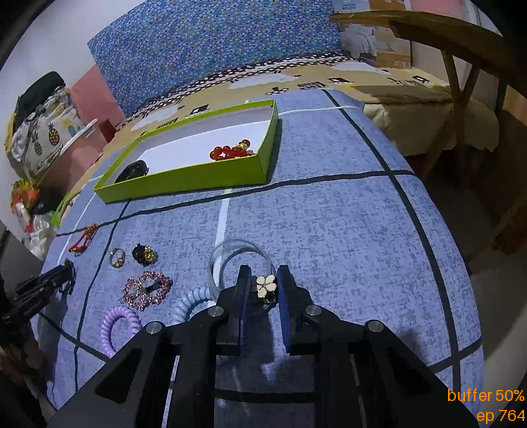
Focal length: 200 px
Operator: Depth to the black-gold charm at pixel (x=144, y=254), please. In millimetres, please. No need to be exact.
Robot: approx. 158 mm
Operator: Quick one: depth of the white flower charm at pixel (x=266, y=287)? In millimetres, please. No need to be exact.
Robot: approx. 114 mm
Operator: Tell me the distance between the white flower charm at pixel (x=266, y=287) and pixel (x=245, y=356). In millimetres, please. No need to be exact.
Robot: approx. 45 mm
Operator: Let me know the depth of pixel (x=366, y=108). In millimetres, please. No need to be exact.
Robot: approx. 415 mm
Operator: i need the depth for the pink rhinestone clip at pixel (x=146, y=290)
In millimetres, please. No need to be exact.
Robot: approx. 139 mm
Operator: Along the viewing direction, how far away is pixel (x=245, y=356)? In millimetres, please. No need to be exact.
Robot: approx. 100 mm
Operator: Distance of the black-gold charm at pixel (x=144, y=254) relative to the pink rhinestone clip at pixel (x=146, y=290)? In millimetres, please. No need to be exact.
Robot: approx. 35 mm
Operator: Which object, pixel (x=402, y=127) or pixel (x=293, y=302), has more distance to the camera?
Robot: pixel (x=402, y=127)
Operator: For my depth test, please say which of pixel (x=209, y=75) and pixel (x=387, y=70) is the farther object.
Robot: pixel (x=209, y=75)
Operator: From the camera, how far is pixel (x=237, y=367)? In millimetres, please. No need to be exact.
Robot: approx. 96 mm
